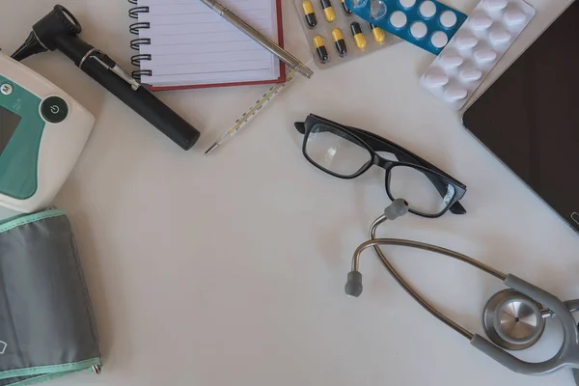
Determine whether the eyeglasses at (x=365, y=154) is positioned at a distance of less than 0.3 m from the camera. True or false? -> False
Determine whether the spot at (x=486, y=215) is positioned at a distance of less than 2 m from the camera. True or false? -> True
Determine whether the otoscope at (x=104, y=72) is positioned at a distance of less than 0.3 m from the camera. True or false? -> False
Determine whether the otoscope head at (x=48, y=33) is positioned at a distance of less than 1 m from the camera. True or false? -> True
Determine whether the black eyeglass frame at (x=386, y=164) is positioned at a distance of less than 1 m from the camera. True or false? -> True
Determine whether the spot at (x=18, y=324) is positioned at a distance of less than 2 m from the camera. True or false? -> True
